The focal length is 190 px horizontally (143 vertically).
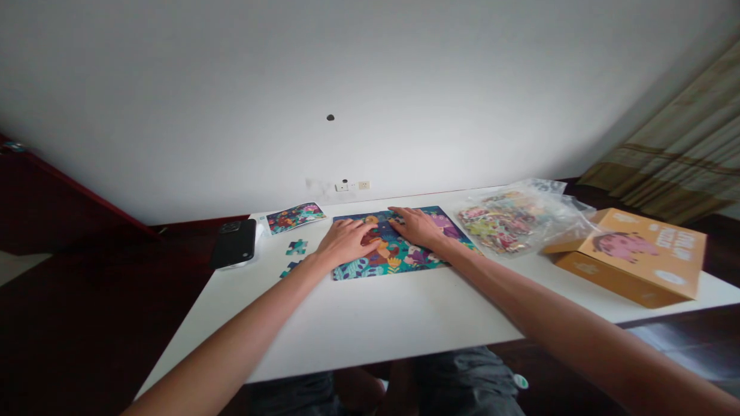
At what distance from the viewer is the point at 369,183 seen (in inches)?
55.96

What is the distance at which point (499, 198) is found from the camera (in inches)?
20.19

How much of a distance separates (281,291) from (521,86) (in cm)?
171.9

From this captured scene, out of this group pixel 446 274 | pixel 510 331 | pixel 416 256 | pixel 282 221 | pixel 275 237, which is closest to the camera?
pixel 510 331

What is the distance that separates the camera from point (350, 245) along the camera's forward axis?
36.8 cm

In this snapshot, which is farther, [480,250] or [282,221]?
[282,221]

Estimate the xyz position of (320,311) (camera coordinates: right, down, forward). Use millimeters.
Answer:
(-84, 231, 315)

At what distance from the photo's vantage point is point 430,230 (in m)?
0.397

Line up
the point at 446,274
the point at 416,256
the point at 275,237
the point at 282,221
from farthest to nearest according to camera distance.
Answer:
the point at 282,221 → the point at 275,237 → the point at 416,256 → the point at 446,274

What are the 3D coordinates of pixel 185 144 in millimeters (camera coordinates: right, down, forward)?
(-1203, -543, 1142)

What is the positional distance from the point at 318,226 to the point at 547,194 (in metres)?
0.562

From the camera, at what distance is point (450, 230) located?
466 mm

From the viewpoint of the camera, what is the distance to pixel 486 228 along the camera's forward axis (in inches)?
17.08

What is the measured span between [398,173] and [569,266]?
1148mm

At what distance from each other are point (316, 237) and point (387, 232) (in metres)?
0.178

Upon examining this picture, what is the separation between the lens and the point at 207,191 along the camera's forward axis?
1349 millimetres

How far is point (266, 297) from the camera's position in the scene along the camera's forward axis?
277 millimetres

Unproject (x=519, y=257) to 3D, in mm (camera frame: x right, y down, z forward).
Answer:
(296, 130, 382)

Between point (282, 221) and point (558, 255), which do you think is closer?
point (558, 255)

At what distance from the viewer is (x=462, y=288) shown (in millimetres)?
335

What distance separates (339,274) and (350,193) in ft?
3.779

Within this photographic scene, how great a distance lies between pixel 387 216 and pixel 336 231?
17.1 cm
